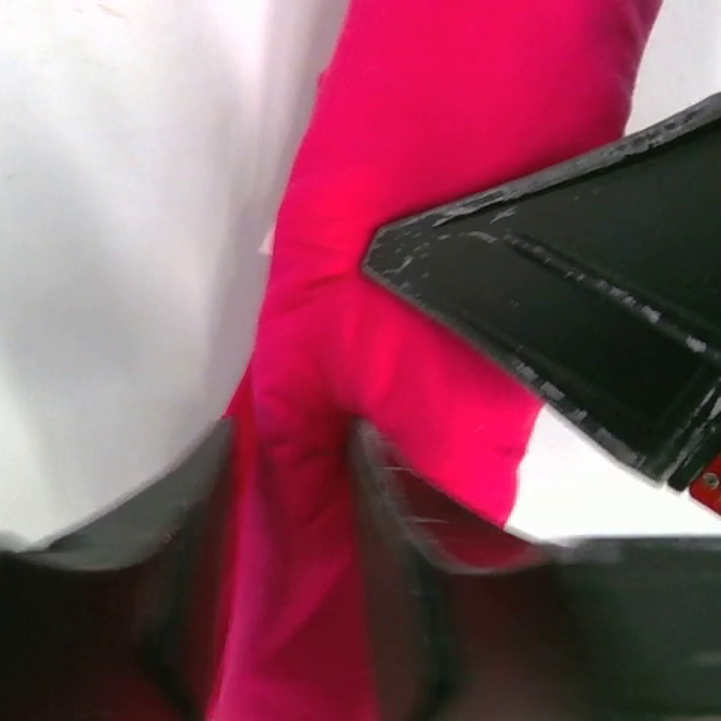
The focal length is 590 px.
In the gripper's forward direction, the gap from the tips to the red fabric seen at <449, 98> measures 5.7 centimetres.
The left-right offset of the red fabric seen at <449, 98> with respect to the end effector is 3.8 centimetres right.
